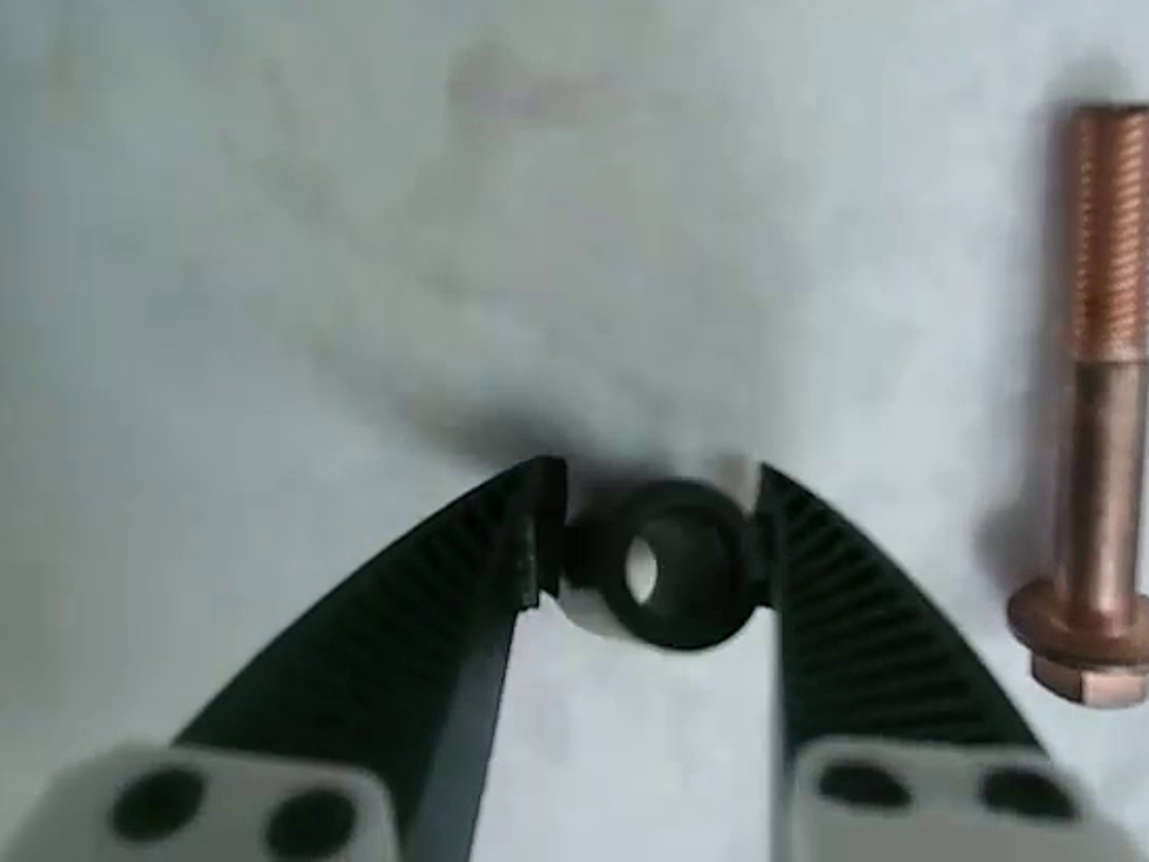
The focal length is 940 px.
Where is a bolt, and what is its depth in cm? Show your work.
Position in the image: (1101, 424)
Edges: (1070, 114), (1099, 707)
Size in the image = sqrt((1099 - 1070)**2 + (707 - 114)**2) = 594 px
Actual size ~ 7.2 cm
Distance = focal length * actual size / size in the image = 940 * 7.2 / 594 = 11.4 cm
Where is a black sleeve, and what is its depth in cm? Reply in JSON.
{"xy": [671, 571], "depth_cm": 12.8}
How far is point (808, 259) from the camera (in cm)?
11.5
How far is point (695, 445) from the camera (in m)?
0.125
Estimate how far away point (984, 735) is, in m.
0.083
